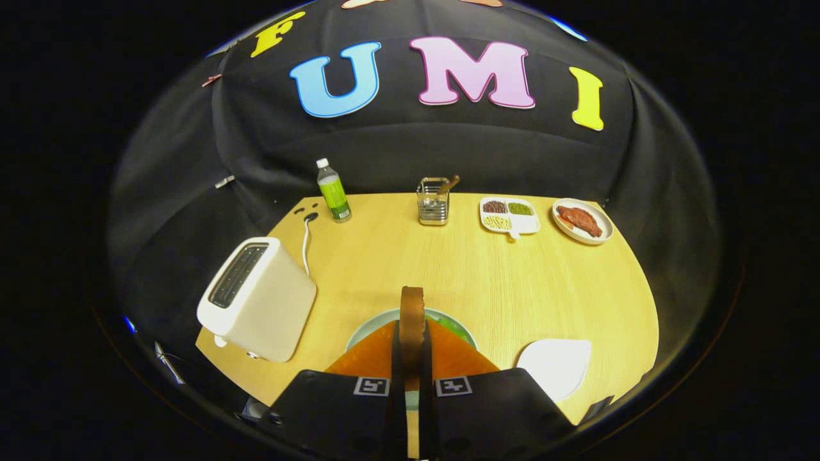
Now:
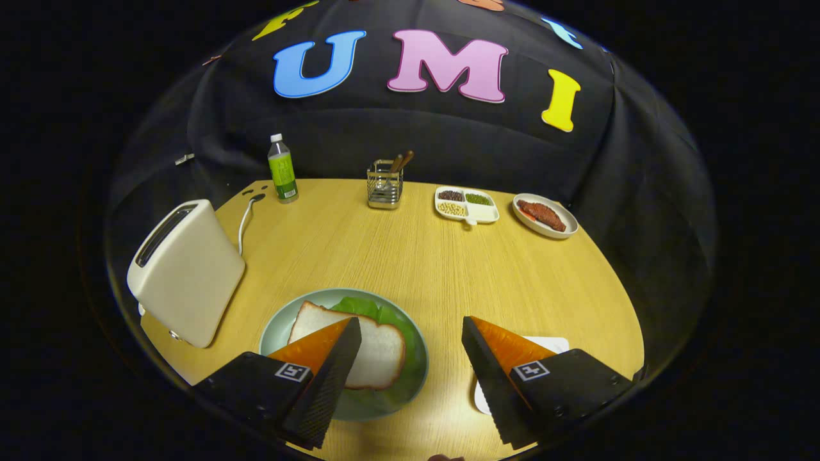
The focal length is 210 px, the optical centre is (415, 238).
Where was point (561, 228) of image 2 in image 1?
[598, 233]
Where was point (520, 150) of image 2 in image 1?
[556, 154]
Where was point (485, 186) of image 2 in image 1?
[525, 192]
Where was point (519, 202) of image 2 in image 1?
[558, 208]
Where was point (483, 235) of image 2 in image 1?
[526, 246]
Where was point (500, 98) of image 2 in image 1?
[530, 104]
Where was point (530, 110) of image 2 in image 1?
[559, 112]
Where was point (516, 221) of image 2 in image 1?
[556, 229]
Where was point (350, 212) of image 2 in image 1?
[404, 230]
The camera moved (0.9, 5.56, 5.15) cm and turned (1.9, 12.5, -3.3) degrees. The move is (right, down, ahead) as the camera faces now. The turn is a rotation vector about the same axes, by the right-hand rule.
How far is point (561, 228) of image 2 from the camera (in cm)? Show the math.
Match in image 1: (598, 233)
Lens distortion: too large to triangulate
Estimated depth ~ 43.6 cm
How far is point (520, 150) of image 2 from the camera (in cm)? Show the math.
Match in image 1: (556, 154)
Lens distortion: too large to triangulate
Estimated depth ~ 57.9 cm
